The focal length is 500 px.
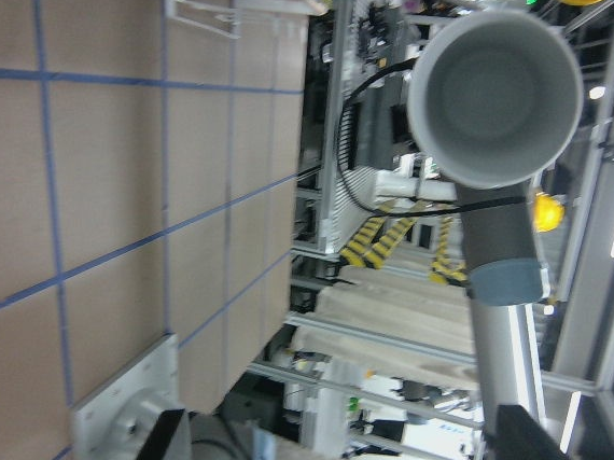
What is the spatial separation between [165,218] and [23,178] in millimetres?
190

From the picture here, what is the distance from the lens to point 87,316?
1.763 feet

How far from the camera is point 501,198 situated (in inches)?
18.25

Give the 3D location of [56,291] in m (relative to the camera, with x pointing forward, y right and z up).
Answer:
(0.497, -0.251, -0.062)

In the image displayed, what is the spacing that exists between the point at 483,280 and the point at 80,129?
0.41 metres

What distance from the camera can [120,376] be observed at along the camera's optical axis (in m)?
0.60

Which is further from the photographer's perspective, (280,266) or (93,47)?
(280,266)

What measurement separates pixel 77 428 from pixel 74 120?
13.41 inches

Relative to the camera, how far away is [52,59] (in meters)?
0.44

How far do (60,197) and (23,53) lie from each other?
132 millimetres

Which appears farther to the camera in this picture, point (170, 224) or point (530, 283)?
point (170, 224)

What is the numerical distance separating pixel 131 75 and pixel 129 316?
275 mm

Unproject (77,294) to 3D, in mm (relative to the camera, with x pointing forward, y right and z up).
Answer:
(519, -240, -68)

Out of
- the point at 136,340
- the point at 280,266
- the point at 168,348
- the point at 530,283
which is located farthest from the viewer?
the point at 280,266

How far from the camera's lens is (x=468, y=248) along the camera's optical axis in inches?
19.34

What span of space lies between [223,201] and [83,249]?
0.24m

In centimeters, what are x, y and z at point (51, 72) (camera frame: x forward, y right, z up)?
(44.5, -22.8, 14.0)

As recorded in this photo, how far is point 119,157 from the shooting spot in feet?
1.74

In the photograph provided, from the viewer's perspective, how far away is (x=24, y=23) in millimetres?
416

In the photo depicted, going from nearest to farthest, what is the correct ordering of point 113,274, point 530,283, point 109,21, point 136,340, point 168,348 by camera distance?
1. point 530,283
2. point 109,21
3. point 113,274
4. point 136,340
5. point 168,348

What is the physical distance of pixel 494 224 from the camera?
0.46 meters

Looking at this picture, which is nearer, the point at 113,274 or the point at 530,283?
the point at 530,283

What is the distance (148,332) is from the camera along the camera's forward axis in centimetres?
62.9
